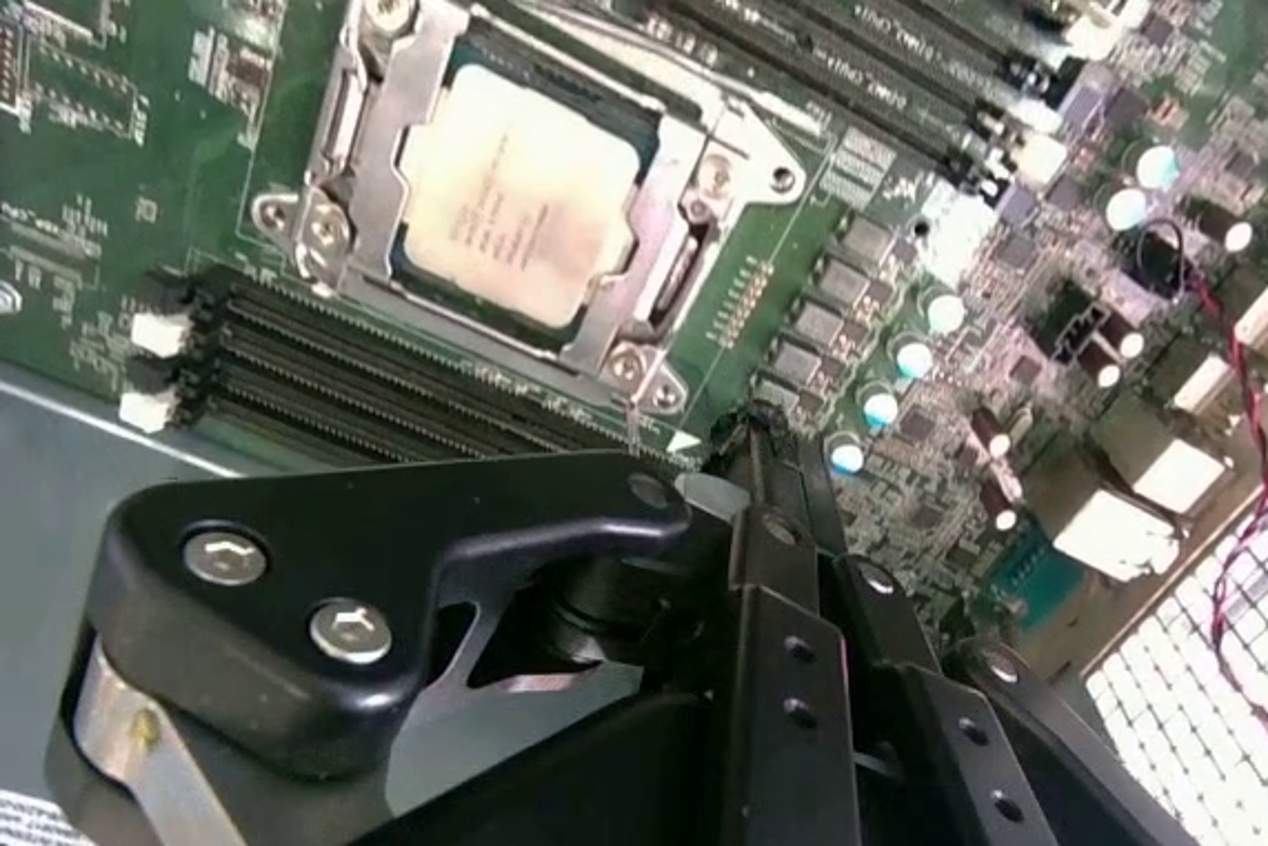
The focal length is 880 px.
Could you tell me the width of the cpu seen at [529, 189]?
0.05 m
How far is the socket seen at [667, 238] from where the picture was taken?
0.19 m
So how far is the cpu seen at [529, 189] from the socket seen at [667, 238]?
0.03 m
